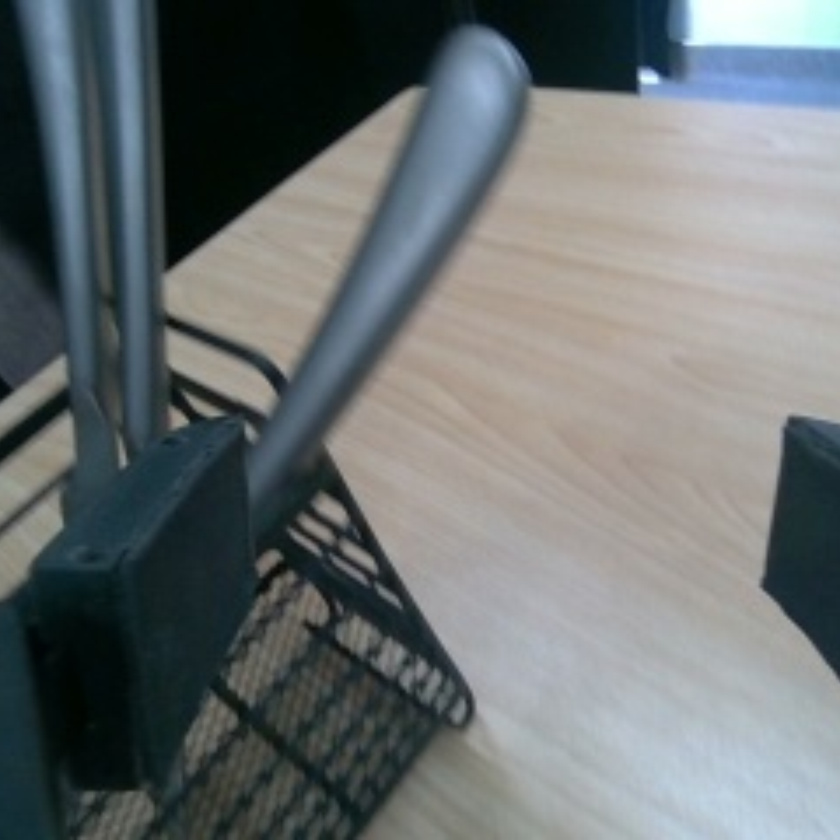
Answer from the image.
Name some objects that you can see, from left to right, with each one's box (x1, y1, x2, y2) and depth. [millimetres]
- silver metal utensil: [18, 0, 119, 514]; 137 mm
- silver metal utensil: [94, 0, 168, 458]; 149 mm
- silver metal utensil: [248, 24, 528, 511]; 106 mm

